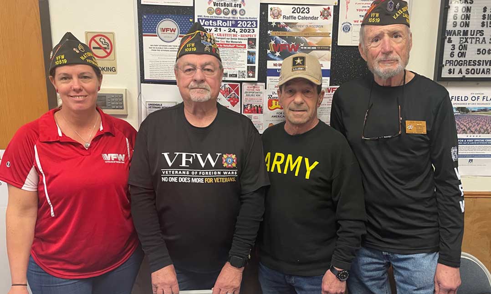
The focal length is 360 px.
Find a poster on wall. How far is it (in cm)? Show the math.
Position in the image: (298, 36)
Endpoints: (266, 81), (329, 5)
Size in pixels = sqrt((329 - 266)^2 + (81 - 5)^2) = 99 px
Physical size: about 44.2 cm
Distance = focal length * physical size / size in pixels = 360 * 44.2 / 99 = 160.7 cm
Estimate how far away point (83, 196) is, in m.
1.23
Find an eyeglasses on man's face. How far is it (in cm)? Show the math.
Position in the image: (195, 69)
Endpoints: (177, 67), (218, 70)
Size in pixels = sqrt((218 - 177)^2 + (70 - 67)^2) = 41 px
Physical size: about 15.0 cm
Distance = focal length * physical size / size in pixels = 360 * 15.0 / 41 = 131.7 cm
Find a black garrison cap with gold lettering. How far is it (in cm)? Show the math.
Position in the image: (71, 52)
Endpoints: (51, 50), (94, 56)
Size in pixels = sqrt((94 - 51)^2 + (56 - 50)^2) = 43 px
Physical size: about 15.5 cm
Distance = focal length * physical size / size in pixels = 360 * 15.5 / 43 = 129.8 cm
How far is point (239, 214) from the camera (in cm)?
133.4
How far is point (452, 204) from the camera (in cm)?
129.8
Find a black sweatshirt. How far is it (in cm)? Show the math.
Position in the image: (406, 165)
Endpoints: (370, 75), (440, 262)
Size in pixels = sqrt((440 - 370)^2 + (262 - 75)^2) = 200 px
Physical size: about 74.0 cm
Distance = focal length * physical size / size in pixels = 360 * 74.0 / 200 = 133.2 cm
